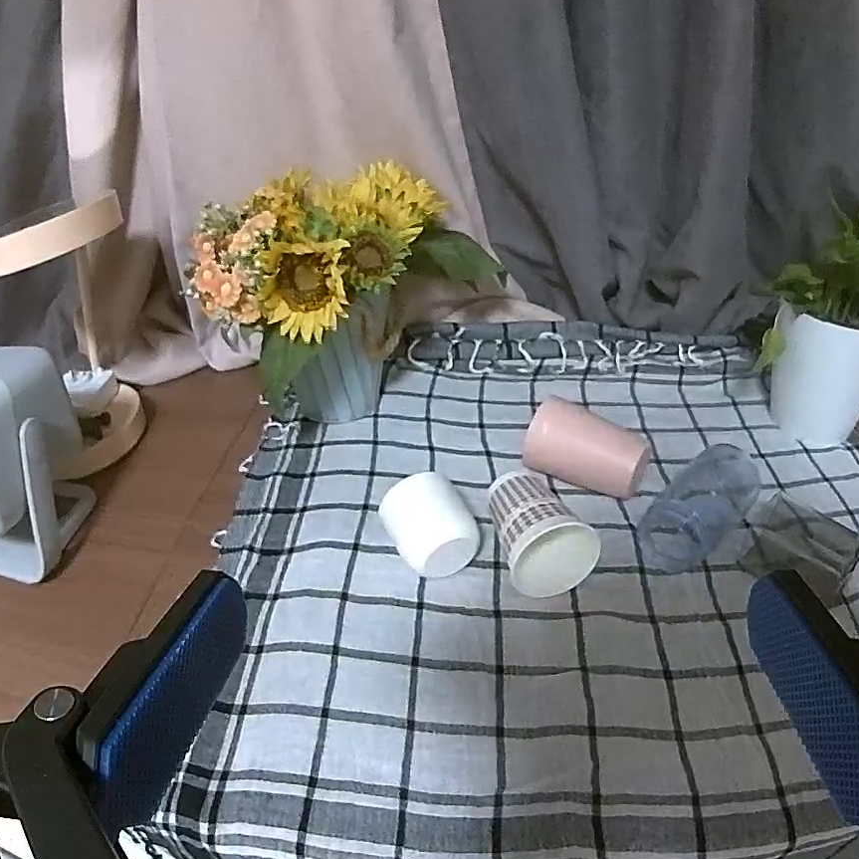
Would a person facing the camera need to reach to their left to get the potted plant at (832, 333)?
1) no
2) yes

2) yes

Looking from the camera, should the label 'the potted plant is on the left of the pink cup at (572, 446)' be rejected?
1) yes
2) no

1) yes

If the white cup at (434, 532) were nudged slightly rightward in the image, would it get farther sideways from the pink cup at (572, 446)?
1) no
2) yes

1) no

